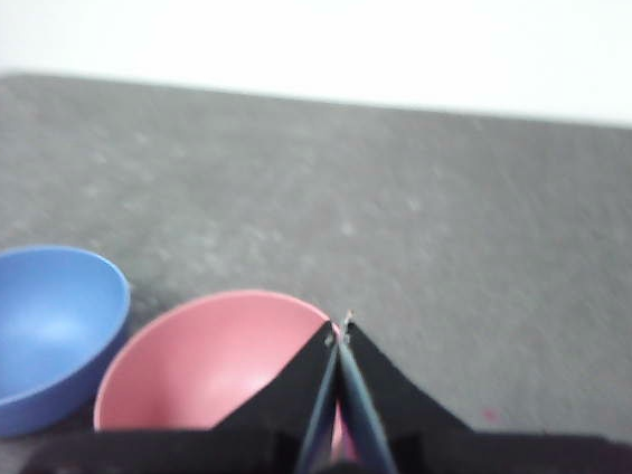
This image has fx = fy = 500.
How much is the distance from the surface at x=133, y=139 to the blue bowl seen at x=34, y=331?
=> 39.0 cm
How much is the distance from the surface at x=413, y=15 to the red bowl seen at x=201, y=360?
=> 58.7 cm
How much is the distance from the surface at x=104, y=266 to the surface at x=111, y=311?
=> 3.5 cm
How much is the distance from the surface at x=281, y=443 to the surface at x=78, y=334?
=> 39.8 cm
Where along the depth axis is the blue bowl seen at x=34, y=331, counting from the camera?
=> 41.0 cm
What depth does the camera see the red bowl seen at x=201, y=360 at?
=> 35.7 cm
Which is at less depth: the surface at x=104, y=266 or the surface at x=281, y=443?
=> the surface at x=281, y=443
